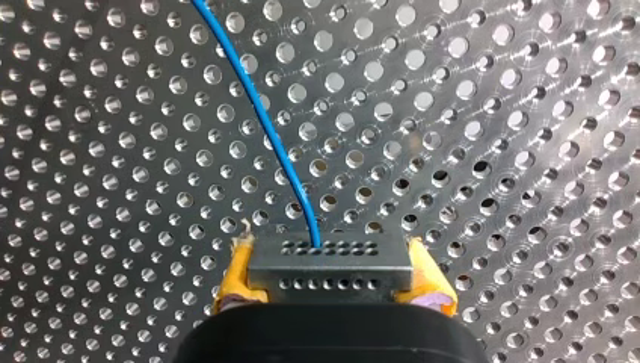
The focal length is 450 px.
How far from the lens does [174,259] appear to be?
0.891 ft

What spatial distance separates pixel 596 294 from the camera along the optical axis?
0.239 meters

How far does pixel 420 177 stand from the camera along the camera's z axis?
0.234 metres

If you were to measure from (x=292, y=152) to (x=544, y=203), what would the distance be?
13.0cm

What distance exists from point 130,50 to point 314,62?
98 millimetres

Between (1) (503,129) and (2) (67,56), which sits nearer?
(1) (503,129)

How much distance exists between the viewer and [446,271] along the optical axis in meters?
0.249

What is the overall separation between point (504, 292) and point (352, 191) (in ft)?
0.324

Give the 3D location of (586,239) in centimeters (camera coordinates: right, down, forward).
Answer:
(13.4, 2.3, 23.1)

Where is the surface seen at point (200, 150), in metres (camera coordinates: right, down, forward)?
(-0.066, -0.024, 0.248)

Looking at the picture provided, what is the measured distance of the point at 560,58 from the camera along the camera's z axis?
0.681ft

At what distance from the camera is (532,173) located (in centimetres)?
22.5

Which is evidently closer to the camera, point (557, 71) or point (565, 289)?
point (557, 71)

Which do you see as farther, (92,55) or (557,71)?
(92,55)

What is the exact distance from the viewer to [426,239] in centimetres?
24.4

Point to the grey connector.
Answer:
(325, 262)

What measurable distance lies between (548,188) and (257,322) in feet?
0.636

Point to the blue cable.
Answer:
(264, 120)

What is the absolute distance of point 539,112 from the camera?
0.708ft
